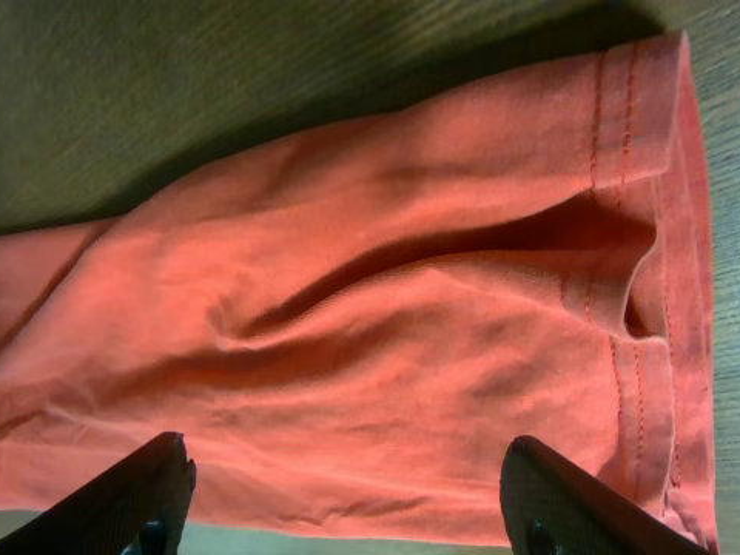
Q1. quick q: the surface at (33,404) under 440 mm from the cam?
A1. Yep.

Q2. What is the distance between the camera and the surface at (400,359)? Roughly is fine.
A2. Roughly 17 cm.

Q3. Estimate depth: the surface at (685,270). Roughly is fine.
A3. That's 14 cm.

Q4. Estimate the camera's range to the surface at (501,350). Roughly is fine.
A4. The depth is 16 cm.

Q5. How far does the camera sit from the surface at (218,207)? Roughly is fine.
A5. Approximately 17 cm.

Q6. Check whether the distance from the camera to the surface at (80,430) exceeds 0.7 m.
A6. Nope.

